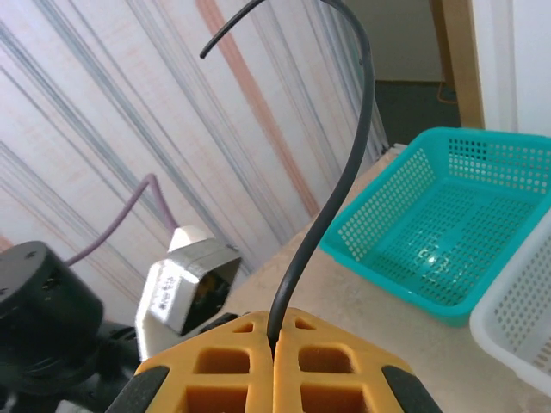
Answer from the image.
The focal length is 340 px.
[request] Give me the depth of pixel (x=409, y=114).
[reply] about 95.6 inches
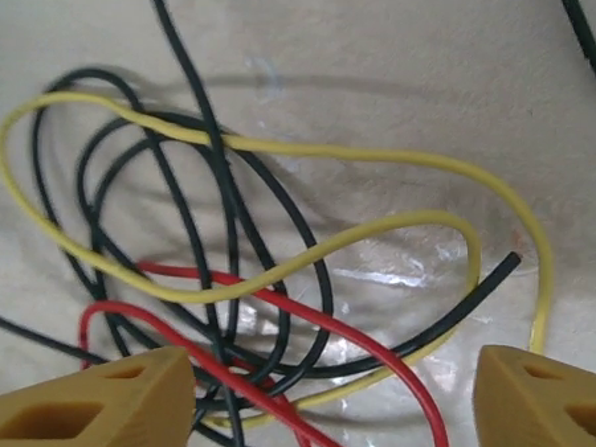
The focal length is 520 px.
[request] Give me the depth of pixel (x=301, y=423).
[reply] about 5.3 inches
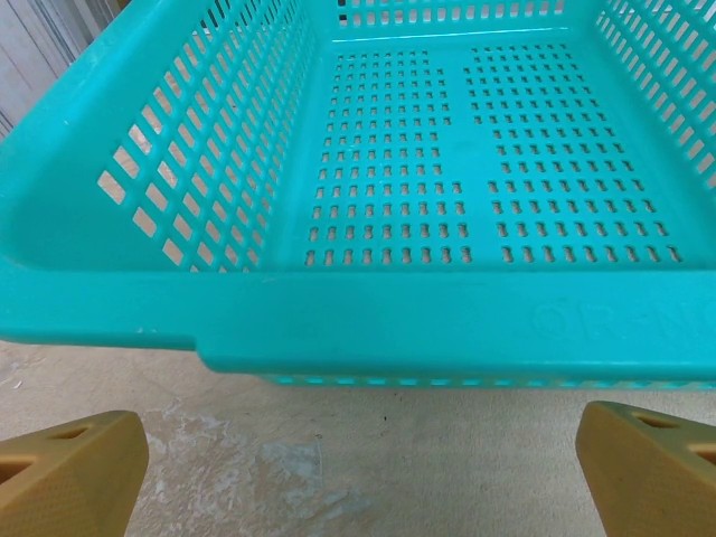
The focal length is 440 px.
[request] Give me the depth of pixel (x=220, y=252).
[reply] about 6.4 inches
